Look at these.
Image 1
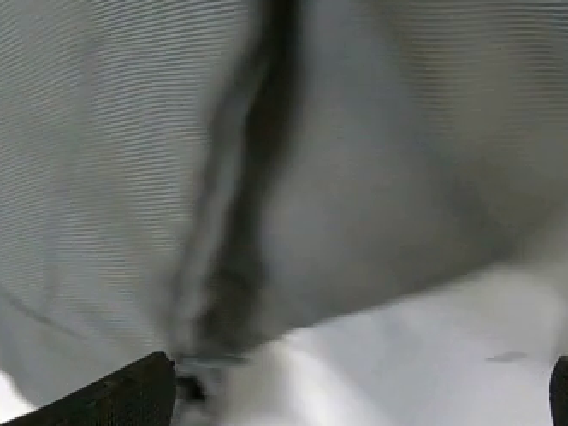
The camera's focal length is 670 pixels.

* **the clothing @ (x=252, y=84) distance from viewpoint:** 14.3 cm.
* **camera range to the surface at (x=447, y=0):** 12.4 cm.
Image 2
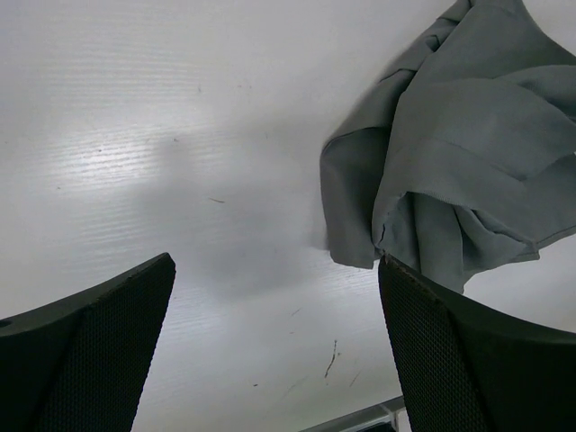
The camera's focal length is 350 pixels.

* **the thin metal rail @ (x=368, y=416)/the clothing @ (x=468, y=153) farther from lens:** The thin metal rail.
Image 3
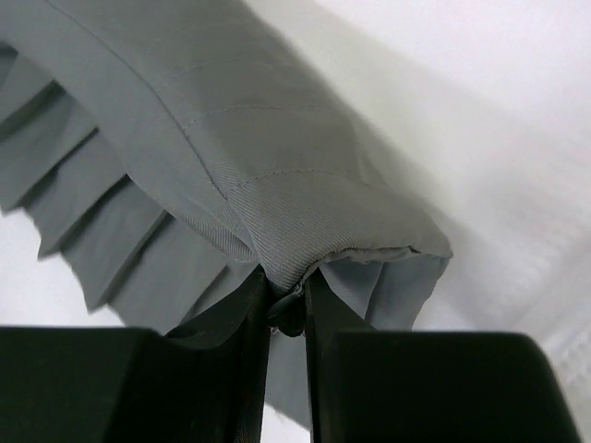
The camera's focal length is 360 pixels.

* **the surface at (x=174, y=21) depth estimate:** 21.6 cm.
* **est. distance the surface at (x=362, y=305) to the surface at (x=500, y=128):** 17.2 cm.
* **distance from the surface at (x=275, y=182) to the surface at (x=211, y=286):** 17.6 cm.
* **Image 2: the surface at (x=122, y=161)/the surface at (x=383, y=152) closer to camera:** The surface at (x=122, y=161).
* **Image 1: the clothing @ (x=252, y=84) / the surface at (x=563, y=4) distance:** 6.2 cm.
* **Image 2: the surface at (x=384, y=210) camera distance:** 27.3 cm.
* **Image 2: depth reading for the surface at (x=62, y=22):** 24.2 cm.
